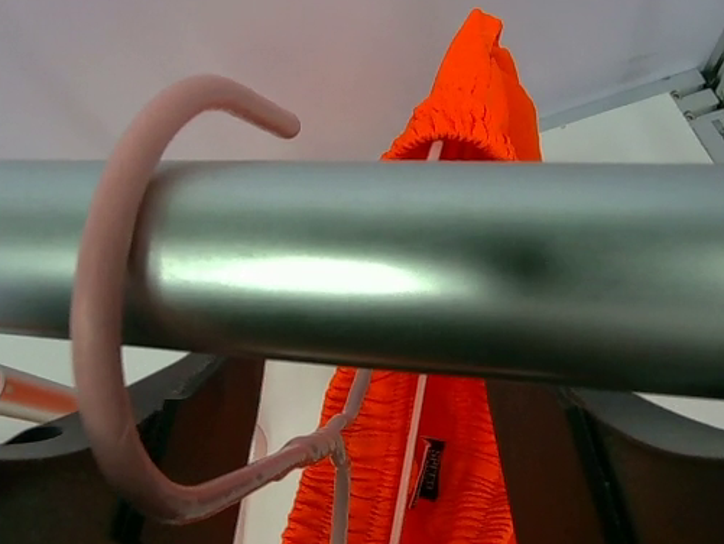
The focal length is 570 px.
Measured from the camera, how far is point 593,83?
0.594 m

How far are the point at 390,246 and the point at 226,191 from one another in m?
0.024

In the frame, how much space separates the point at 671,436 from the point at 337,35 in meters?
0.441

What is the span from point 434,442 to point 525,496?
0.550 feet

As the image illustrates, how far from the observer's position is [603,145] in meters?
0.588

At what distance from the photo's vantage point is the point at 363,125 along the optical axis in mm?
559

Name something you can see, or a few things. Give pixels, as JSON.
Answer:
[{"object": "thin pale pink wire hanger", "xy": [104, 337]}]

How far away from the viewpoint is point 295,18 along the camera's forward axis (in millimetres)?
428

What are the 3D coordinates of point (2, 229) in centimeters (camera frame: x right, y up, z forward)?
(-5.1, 0.6, 8.0)

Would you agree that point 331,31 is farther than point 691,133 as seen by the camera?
No

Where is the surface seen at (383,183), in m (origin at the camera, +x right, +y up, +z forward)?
(0.003, 0.012, 0.073)

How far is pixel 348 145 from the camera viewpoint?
582mm

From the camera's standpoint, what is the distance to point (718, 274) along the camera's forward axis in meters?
0.060

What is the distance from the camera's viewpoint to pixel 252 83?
18.67 inches

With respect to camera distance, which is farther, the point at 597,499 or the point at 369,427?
the point at 369,427

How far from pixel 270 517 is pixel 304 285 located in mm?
500

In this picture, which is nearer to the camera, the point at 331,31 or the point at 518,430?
the point at 518,430

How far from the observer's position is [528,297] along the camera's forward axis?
0.212ft
